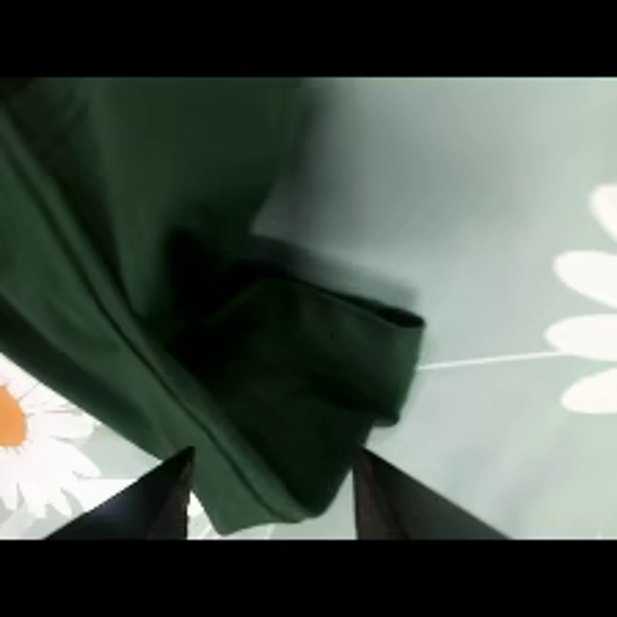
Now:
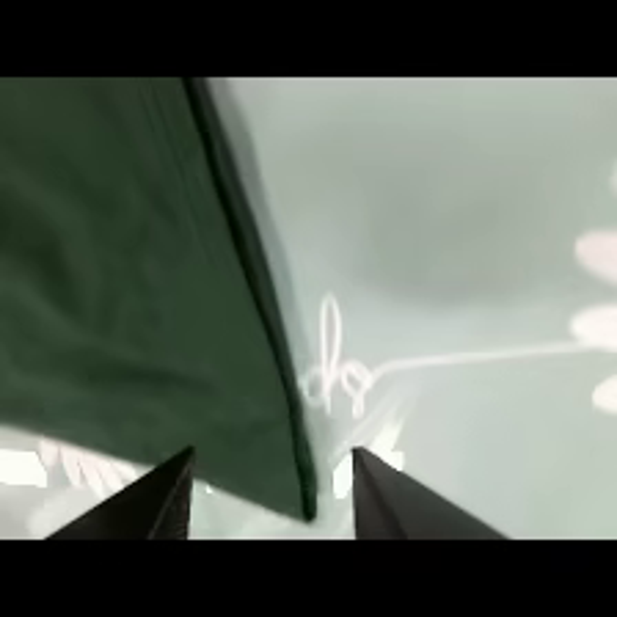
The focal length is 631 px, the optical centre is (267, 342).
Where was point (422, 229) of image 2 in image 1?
[408, 246]
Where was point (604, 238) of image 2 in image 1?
[574, 256]
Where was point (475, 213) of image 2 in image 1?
[459, 232]
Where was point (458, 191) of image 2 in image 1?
[444, 212]
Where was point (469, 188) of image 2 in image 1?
[455, 210]
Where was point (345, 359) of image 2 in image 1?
moved
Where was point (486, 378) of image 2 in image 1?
[461, 383]
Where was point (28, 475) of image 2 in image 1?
out of view
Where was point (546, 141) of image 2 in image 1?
[527, 171]
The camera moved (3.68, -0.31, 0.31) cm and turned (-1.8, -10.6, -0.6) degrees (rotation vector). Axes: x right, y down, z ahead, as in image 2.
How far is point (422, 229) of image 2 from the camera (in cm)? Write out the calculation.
In image 1: (408, 246)
Lens distortion: small
Without the rotation = (408, 246) rotated by (1.8, 10.6, 0.6) degrees = (540, 221)
Shift in x = 540 − 422 = 118 px
Pixels from centre = 540 − 267 = 273 px
Depth = (focal length × move right − pixels from centre × move ahead) ÷ shift = (631 × 3.68 − 273 × 0.31) ÷ 118 = (2322.08 − 84.63) ÷ 118 = 2237.45 ÷ 118 = 19.0 cm
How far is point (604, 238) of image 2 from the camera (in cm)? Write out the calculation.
In image 1: (574, 256)
Lens distortion: small
Without the rotation = (574, 256) rotated by (1.8, 10.6, 0.6) degrees = (738, 228)
Shift in x = 738 − 604 = 134 px
Pixels from centre = 738 − 267 = 471 px
Depth = (focal length × move right − pixels from centre × move ahead) ÷ shift = (631 × 3.68 − 471 × 0.31) ÷ 134 = (2322.08 − 146.01) ÷ 134 = 2176.07 ÷ 134 = 16.2 cm
